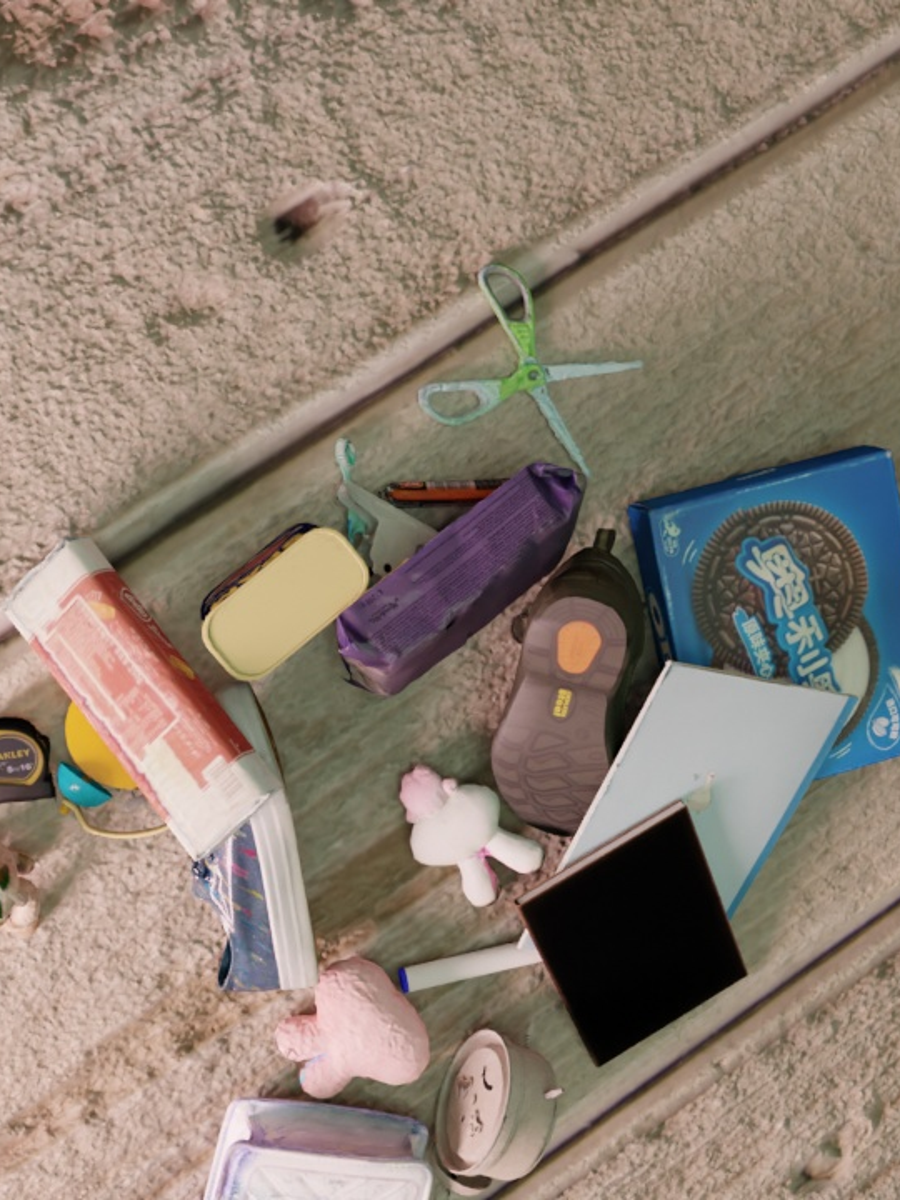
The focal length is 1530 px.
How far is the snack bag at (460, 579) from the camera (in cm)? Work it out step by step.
Edge pixels: (347, 670), (582, 483)
Real span ≈ 20.8 cm
Span in pixels = √((582 - 347)² + (670 - 483)²) = 300 px
Distance from the camera = focal length × real span / span in pixels = 1530 × 20.8 / 300 = 106.1 cm
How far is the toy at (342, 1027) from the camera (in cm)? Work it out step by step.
Edge pixels: (274, 1034), (428, 1034)
Real span ≈ 11.4 cm
Span in pixels = 428 - 274 = 154 px
Distance from the camera = focal length × real span / span in pixels = 1530 × 11.4 / 154 = 113.3 cm
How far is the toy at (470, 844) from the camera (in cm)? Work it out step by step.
Edge pixels: (400, 780), (497, 897)
Real span ≈ 11.2 cm
Span in pixels = √((497 - 400)² + (897 - 780)²) = 152 px
Distance from the camera = focal length × real span / span in pixels = 1530 × 11.2 / 152 = 112.7 cm
